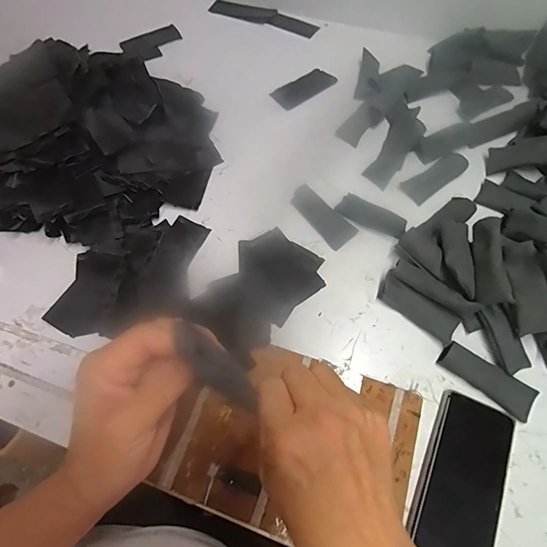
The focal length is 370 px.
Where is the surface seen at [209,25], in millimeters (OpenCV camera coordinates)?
(-133, -516, 761)

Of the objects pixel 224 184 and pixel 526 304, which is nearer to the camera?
pixel 526 304

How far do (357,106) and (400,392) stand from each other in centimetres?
46.6

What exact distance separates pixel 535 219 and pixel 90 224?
1.913 ft

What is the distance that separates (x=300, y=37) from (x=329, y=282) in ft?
1.78

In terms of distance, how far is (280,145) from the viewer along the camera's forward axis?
0.61 meters

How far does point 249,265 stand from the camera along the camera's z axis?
0.50 metres

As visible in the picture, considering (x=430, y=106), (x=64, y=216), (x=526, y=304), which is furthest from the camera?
(x=430, y=106)

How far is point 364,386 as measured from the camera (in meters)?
0.41

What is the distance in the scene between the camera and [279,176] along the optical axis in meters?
0.57

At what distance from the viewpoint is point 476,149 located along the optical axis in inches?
22.90

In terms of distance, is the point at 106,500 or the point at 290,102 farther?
the point at 290,102

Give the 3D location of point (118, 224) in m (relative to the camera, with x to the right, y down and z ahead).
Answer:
(-0.217, -0.069, 0.513)

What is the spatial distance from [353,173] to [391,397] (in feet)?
1.08

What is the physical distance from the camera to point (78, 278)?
0.49 m

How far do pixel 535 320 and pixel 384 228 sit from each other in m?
0.21

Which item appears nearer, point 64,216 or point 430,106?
point 64,216

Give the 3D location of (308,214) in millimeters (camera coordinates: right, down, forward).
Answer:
(51, -85, 533)

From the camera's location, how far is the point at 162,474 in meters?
0.38

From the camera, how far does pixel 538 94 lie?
0.61 metres

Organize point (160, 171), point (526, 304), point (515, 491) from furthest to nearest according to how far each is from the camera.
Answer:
point (160, 171), point (526, 304), point (515, 491)

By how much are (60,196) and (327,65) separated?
1.708 ft

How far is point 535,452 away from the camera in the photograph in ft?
1.29
